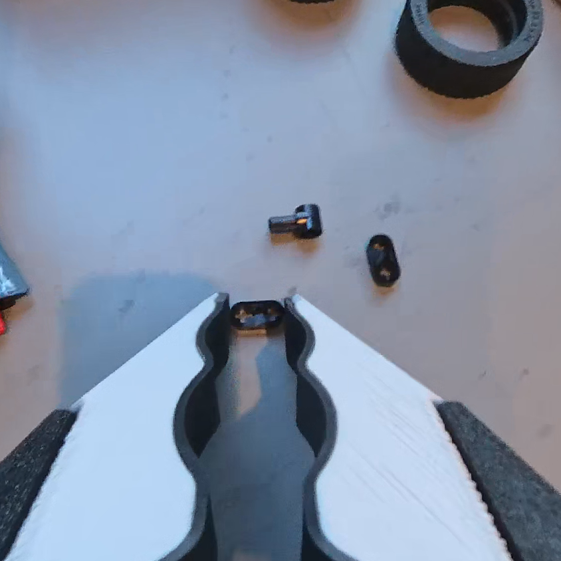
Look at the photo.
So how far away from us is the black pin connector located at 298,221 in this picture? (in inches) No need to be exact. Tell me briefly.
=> Around 6 inches.
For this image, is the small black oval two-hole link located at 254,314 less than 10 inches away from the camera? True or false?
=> true
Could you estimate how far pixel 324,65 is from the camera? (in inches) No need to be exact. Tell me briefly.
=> I'd say 7 inches.
